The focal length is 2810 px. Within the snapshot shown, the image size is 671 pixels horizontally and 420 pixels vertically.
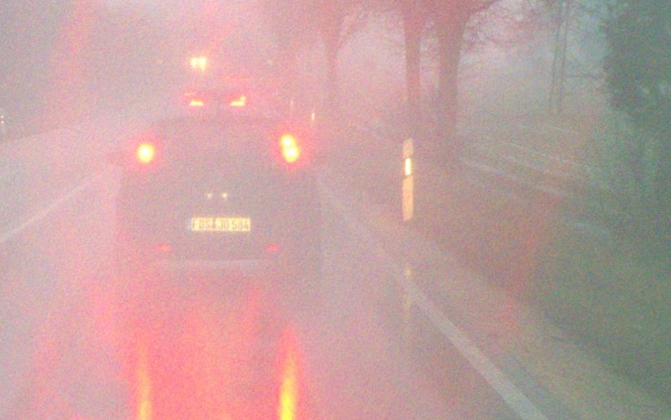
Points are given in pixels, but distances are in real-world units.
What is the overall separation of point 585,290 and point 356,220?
220cm

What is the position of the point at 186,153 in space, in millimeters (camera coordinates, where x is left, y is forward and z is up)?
(1128, 21327, 424)

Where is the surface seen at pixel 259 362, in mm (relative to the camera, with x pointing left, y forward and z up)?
(581, 21425, -1150)

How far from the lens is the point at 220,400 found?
21.4 m

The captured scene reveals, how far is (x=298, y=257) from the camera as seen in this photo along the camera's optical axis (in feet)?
70.3

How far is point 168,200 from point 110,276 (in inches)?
28.4

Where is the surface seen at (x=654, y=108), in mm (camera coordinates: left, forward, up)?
(-4018, 35686, 1273)

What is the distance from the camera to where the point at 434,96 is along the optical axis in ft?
111

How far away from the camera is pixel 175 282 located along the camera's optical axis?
21.3 meters

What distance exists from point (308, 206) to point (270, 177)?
367 millimetres

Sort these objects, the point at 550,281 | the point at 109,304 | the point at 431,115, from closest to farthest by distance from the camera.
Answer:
the point at 109,304 → the point at 550,281 → the point at 431,115

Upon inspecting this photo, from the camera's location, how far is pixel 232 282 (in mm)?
21326

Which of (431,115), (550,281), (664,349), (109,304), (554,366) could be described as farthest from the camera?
(431,115)

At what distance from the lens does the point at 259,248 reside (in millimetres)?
21423

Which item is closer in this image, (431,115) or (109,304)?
(109,304)

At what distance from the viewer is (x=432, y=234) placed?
34.0 m

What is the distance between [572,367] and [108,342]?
5.96 metres

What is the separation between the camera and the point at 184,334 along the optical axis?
21.4 m

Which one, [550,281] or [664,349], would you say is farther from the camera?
[550,281]

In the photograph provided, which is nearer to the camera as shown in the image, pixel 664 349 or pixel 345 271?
pixel 664 349

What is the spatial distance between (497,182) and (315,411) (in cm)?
1307

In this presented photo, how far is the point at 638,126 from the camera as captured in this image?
118 feet

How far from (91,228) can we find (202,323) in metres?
1.11
